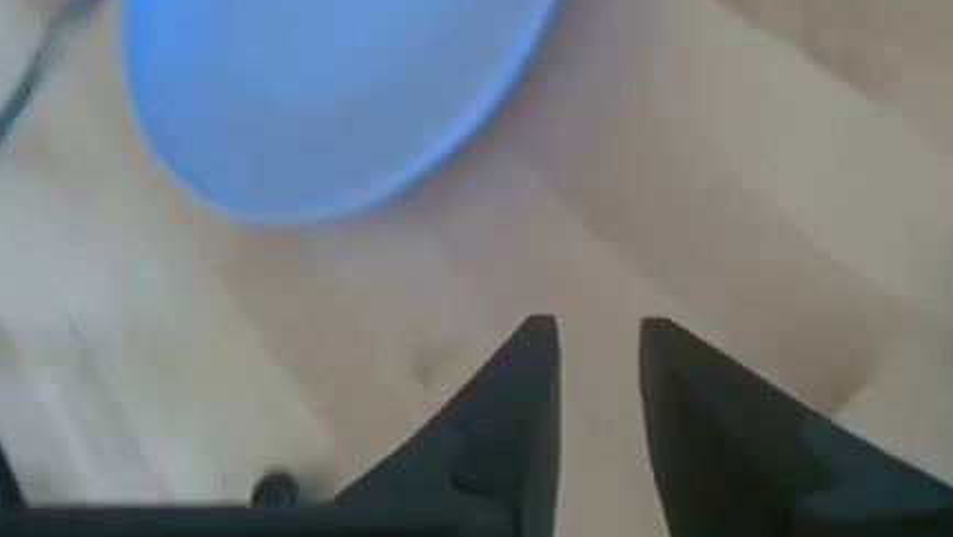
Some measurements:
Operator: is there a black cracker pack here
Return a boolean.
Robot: false
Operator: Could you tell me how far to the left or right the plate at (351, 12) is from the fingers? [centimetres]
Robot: My estimate is 10.4 cm left.
